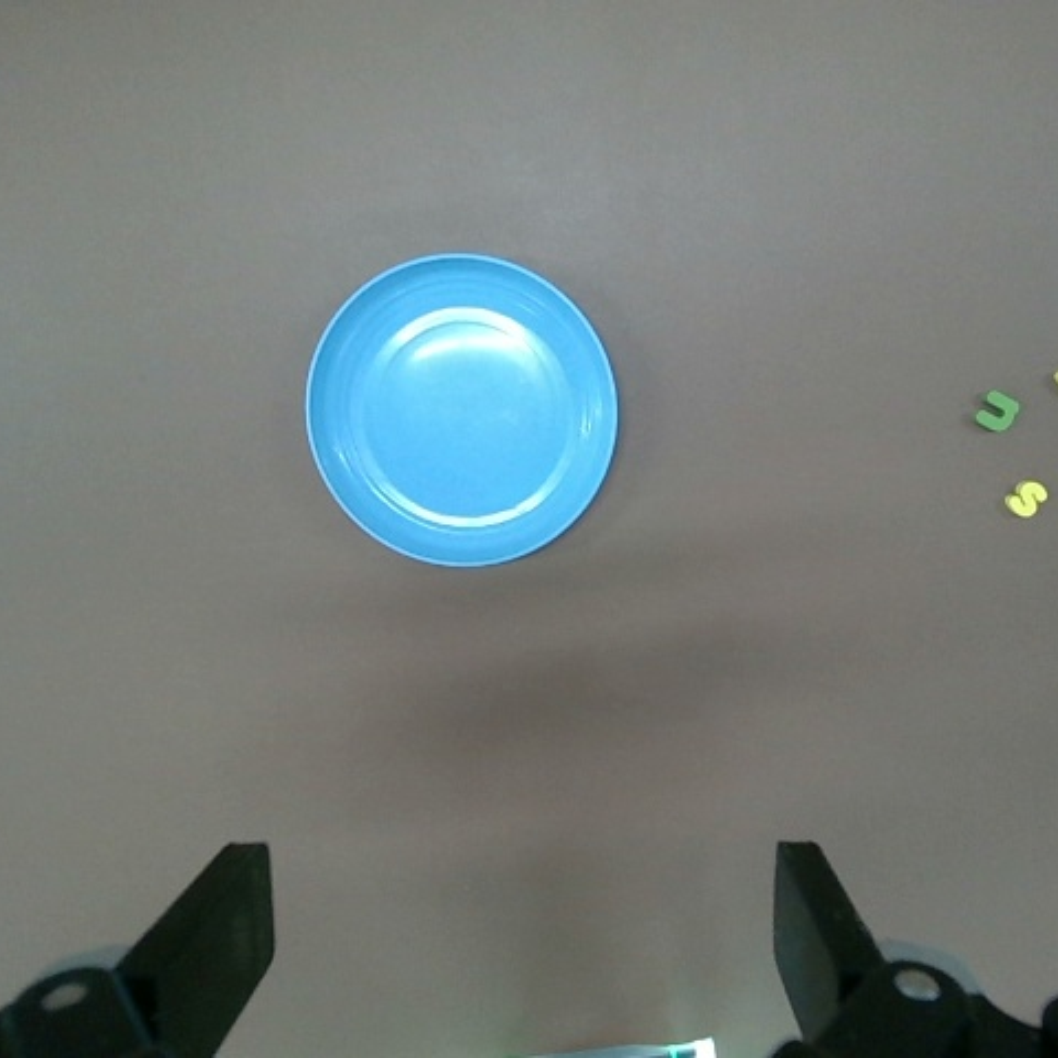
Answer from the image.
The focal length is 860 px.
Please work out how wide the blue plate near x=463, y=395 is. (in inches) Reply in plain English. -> To fit around the blue plate near x=463, y=395, the fingers should spread 7.8 in.
